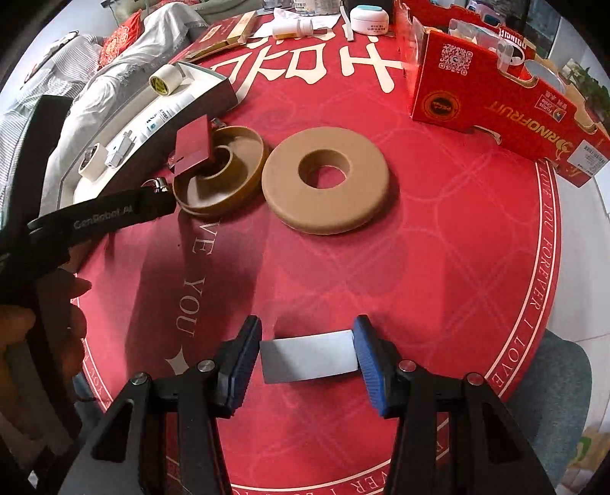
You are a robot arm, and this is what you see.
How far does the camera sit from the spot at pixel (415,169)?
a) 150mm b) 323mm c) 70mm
a) 150mm
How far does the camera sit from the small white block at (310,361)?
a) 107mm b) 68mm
a) 107mm
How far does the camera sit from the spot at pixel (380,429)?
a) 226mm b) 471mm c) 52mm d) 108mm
d) 108mm
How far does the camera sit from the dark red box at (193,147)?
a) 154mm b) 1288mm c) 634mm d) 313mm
a) 154mm
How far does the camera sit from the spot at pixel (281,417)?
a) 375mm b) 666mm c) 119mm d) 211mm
c) 119mm
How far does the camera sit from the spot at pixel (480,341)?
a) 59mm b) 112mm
b) 112mm
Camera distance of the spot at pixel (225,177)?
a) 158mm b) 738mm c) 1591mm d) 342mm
a) 158mm
